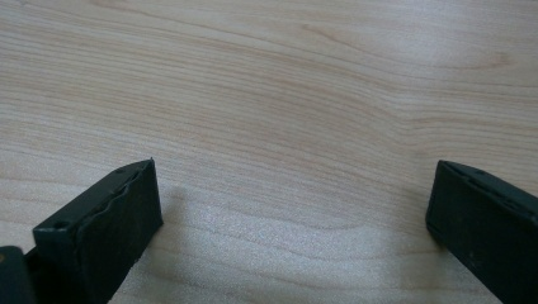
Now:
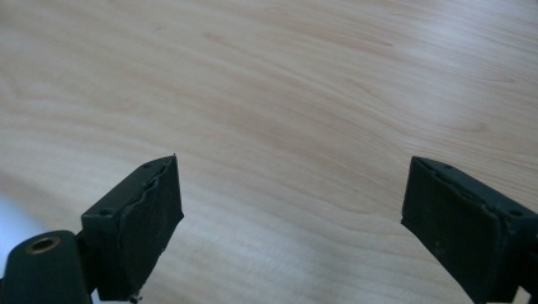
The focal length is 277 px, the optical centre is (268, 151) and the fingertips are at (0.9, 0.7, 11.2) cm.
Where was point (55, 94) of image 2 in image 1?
out of view
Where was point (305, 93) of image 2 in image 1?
[240, 57]
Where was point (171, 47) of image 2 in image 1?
[43, 27]
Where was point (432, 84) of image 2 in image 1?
[420, 11]
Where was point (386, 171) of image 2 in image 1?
[373, 153]
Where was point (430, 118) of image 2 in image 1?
[426, 59]
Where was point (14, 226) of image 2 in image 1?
out of view
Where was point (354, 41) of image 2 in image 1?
out of view
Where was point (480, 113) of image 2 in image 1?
[495, 39]
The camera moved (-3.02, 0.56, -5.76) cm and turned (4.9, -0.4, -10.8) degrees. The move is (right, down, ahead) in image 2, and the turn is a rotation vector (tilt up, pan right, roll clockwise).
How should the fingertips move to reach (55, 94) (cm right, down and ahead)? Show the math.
In image 1: out of view, so can't triangulate
Depth: about 17.3 cm
Right of the camera: about -13.5 cm
Down from the camera: about -3.6 cm
From the fingertips = (right, down, depth) - fingertips = (-13.5, -3.6, 17.3) - (0.9, 0.7, 11.2) = (-14.4, -4.3, 6.1) cm
Would the fingertips close on that exact spot? no
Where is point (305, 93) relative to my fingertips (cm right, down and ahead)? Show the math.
In image 1: (240, 57)
Lens distortion: small
Corrected for the turn = (240, 57) rotated by (-4.9, 0.4, 10.8) degrees = (258, 79)
Parallax in x = 258 - 305 = -47 px
Pixels from centre = 258 - 268 = -10 px
Depth = (focal length * move right - pixels from centre * move ahead) / parallax = (277 * (-3.02) - (-10) * (-5.76)) / (-47) = (-836.54 - 57.6) / (-47) = -894.14 / (-47) = 19.0 cm
Right of the camera = (x - centre x) * depth / focal length = (305 - 268) * 19.0 / 277 = 2.5 cm
Down from the camera = (y - centre y) * depth / focal length = (93 - 151) * 19.0 / 277 = -4.0 cm
From the fingertips = (right, down, depth) - fingertips = (2.5, -4.0, 19.0) - (0.9, 0.7, 11.2) = (1.6, -4.7, 7.8) cm
Would the fingertips close on that exact spot? no
